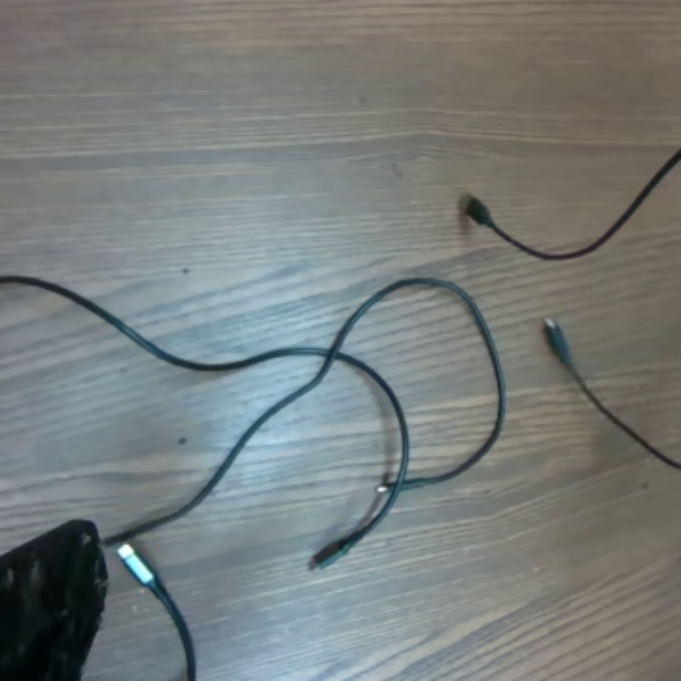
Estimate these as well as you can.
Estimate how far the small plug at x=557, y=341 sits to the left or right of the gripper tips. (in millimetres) 123 millimetres right
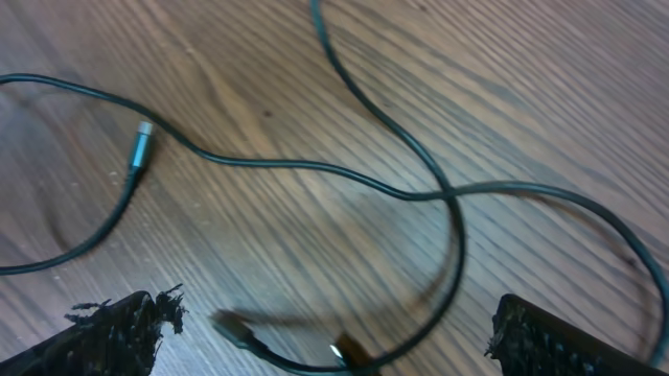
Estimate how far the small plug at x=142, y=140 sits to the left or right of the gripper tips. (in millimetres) 118 millimetres left
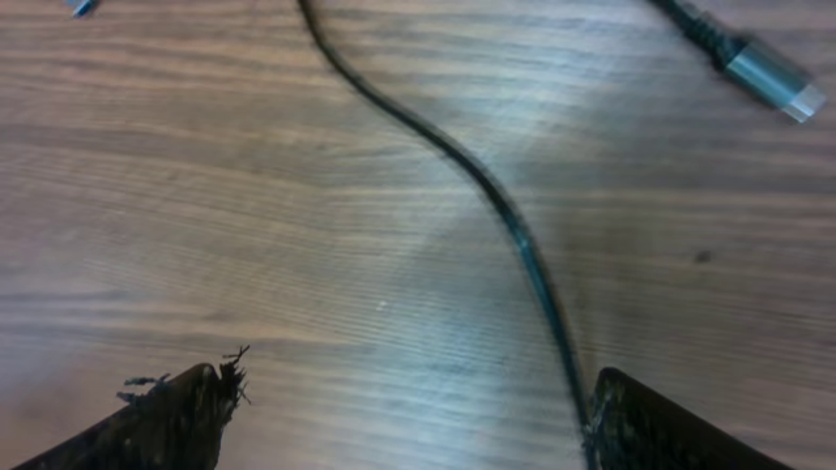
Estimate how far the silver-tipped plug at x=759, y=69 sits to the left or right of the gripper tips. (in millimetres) 102 millimetres right
